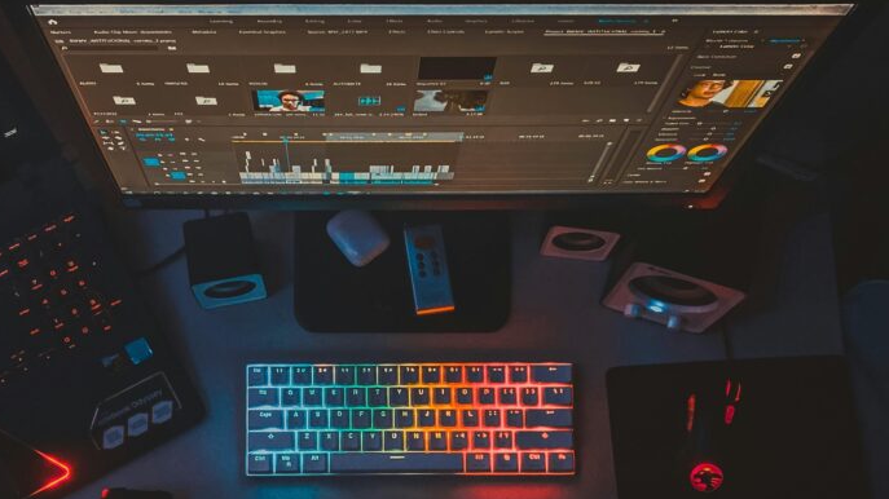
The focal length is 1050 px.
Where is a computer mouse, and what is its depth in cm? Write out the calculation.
Position in the image: (708, 432)
Edges: (698, 491), (717, 380)
Apparent size = √((717 - 698)² + (491 - 380)²) = 113 px
Actual size ≈ 10.2 cm
Depth = focal length × actual size / apparent size = 1050 × 10.2 / 113 = 94.8 cm
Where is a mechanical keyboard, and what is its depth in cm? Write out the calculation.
Position in the image: (410, 420)
Edges: (246, 420), (572, 420)
Apparent size = 572 - 246 = 326 px
Actual size ≈ 29.5 cm
Depth = focal length × actual size / apparent size = 1050 × 29.5 / 326 = 95.0 cm
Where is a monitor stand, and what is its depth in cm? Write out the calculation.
Position in the image: (391, 282)
Edges: (295, 285), (510, 269)
Apparent size = √((510 - 295)² + (285 - 269)²) = 216 px
Actual size ≈ 20.6 cm
Depth = focal length × actual size / apparent size = 1050 × 20.6 / 216 = 100.1 cm
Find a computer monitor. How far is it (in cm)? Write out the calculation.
Position in the image: (430, 75)
Edges: (52, 75), (814, 62)
Apparent size = √((814 - 52)² + (75 - 62)²) = 762 px
Actual size ≈ 54.6 cm
Depth = focal length × actual size / apparent size = 1050 × 54.6 / 762 = 75.2 cm
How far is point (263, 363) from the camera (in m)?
0.964
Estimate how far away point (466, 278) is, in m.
1.002
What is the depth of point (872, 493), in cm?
94.0
